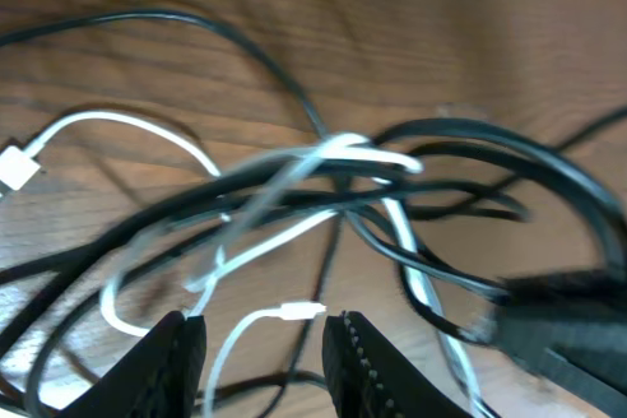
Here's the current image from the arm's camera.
how do i move the hand so it points straight at the small plug at column 12, row 168, left/right and up/down
a. right 10.6 cm, then up 0.4 cm
b. left 10.6 cm, then up 0.4 cm
Answer: b
How far is it, along the gripper's heading, from the fingertips to the small plug at column 12, row 168?
a. 8.8 cm
b. 29.9 cm
c. 16.2 cm
Answer: a
